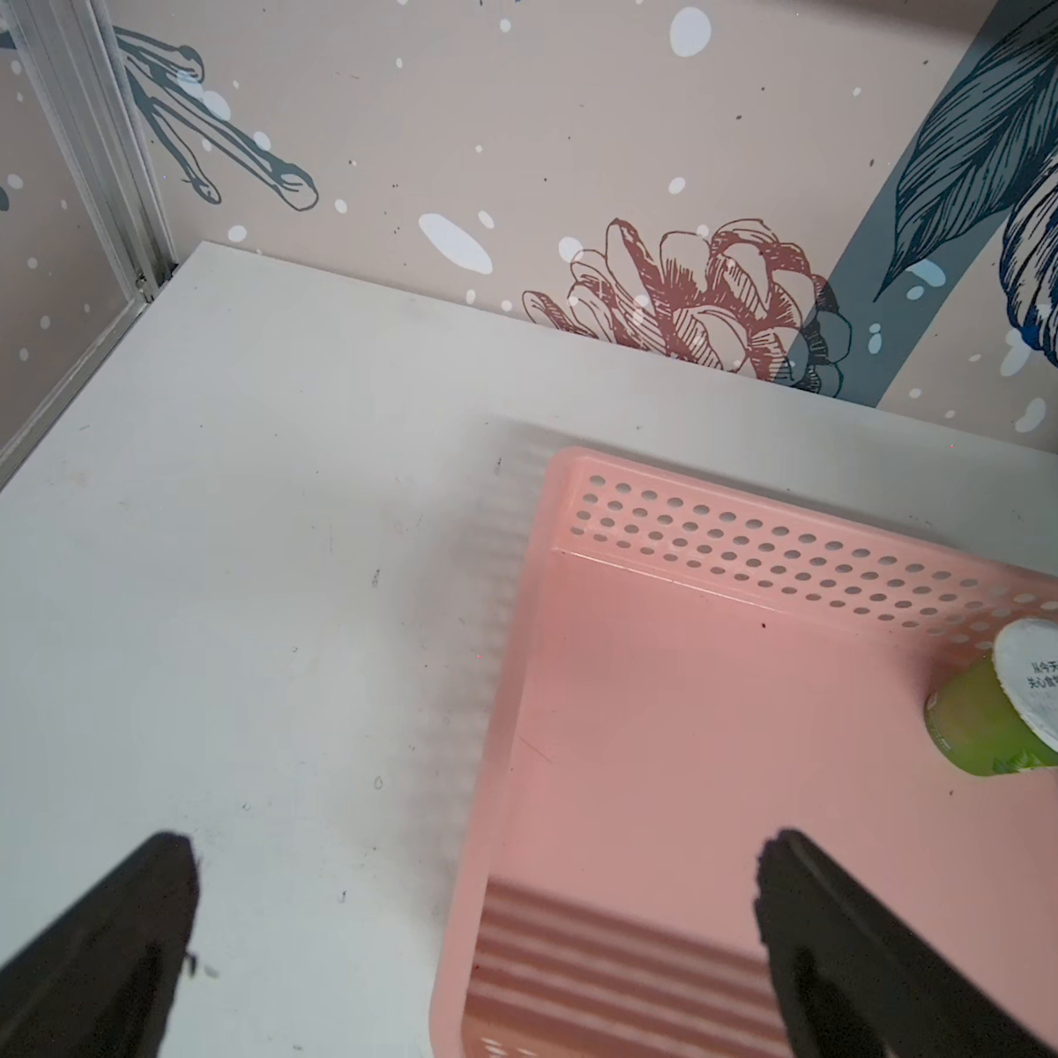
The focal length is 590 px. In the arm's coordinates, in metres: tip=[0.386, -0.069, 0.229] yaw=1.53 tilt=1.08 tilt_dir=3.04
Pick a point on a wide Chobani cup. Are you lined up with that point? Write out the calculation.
Wide Chobani cup: at (1049, 703)
Going straight down, the gripper lands at: (424, 919)
Error right in the picture: about 0.292 m
Error up in the picture: about 0.081 m
Picture right, in the arm's axes = (cos(yaw), sin(yaw)) = (cos(1.53), sin(1.53)) = (0.041, 0.999)
Picture up, in the arm's axes = (-sin(yaw), cos(yaw)) = (-0.999, 0.041)
Move = error right * picture right + error up * picture up = 0.292 * (0.041, 0.999) + 0.081 * (-0.999, 0.041) = (-0.069, 0.295) m
Target = tip + move = (0.386, -0.069) + (-0.069, 0.295) = (0.317, 0.226) m
Distance to move = sqrt((-0.069)^2 + 0.295^2) = 0.303 m
Lined up (within 0.02 m)? 0.303 >= 0.02, so no
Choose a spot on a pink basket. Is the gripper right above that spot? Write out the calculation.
Pink basket: at (738, 637)
Going straight down, the gripper lands at: (424, 919)
Error right in the picture: about 0.183 m
Error up in the picture: about 0.137 m
Picture right, in the arm's axes = (cos(yaw), sin(yaw)) = (cos(1.53), sin(1.53)) = (0.041, 0.999)
Picture up, in the arm's axes = (-sin(yaw), cos(yaw)) = (-0.999, 0.041)
Move = error right * picture right + error up * picture up = 0.183 * (0.041, 0.999) + 0.137 * (-0.999, 0.041) = (-0.129, 0.188) m
Target = tip + move = (0.386, -0.069) + (-0.129, 0.188) = (0.257, 0.119) m
Distance to move = sqrt((-0.129)^2 + 0.188^2) = 0.228 m
Lined up (within 0.02 m)? 0.228 >= 0.02, so no
